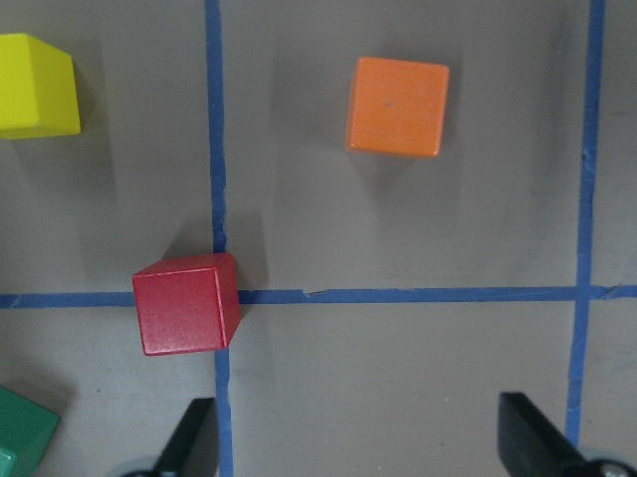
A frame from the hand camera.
**Question:** Is the red block at [186, 297] sitting left or right of the fingertips?
**Answer:** I'm going with left.

**Question:** Looking through the gripper camera, what's the vertical distance between the gripper's aim line and the red block at [186, 297]?
**Answer:** Should be 13 millimetres up.

**Question:** Along the approach vector, what's the offset from the TCP to the red block at [186, 297]?
**Answer:** Approx. 103 millimetres.

